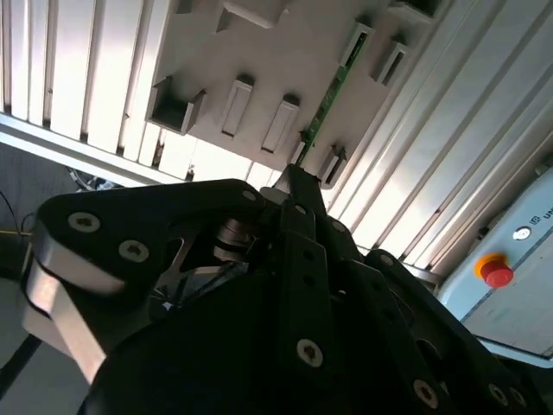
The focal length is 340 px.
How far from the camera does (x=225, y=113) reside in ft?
1.079

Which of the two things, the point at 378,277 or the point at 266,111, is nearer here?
the point at 378,277

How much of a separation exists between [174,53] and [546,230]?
1.352 feet

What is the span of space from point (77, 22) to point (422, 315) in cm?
36.3

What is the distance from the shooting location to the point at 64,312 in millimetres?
72

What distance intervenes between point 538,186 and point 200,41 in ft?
1.152

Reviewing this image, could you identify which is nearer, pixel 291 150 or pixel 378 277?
pixel 378 277

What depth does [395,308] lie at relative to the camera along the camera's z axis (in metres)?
0.091

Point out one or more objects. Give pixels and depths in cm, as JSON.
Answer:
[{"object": "red button", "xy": [496, 273], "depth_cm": 36.0}, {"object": "pale plate", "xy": [285, 53], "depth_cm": 30.7}]

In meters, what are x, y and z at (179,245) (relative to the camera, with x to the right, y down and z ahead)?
(-0.028, 0.012, 0.101)

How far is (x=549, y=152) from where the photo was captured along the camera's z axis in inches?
13.73

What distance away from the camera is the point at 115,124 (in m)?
0.358

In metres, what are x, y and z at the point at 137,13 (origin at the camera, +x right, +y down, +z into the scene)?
(-0.122, -0.170, 0.302)

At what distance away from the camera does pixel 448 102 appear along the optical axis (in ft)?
1.077

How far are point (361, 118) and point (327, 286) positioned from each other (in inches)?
10.94

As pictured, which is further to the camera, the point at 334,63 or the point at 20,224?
the point at 20,224

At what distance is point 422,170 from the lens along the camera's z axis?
367 mm

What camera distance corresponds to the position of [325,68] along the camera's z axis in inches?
12.27
